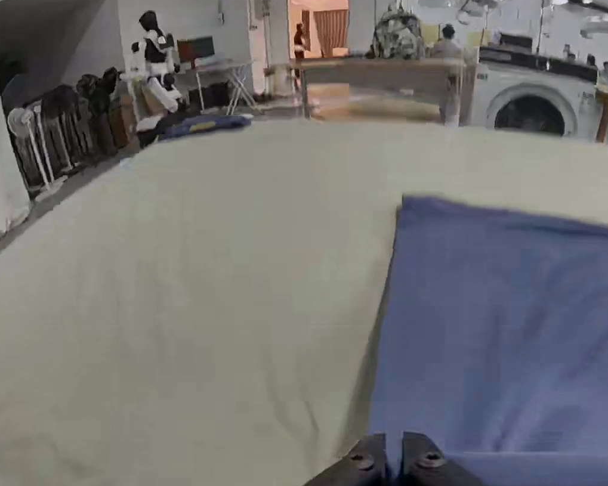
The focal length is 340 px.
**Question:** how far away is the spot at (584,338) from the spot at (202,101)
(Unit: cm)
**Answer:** 571 cm

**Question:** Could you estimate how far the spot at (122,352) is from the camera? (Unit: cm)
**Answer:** 31 cm

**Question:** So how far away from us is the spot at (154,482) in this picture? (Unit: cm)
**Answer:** 20 cm

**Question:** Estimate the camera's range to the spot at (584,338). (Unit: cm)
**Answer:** 23 cm

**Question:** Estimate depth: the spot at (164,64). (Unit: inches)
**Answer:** 131 in

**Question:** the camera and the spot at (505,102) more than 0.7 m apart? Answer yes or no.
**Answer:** yes

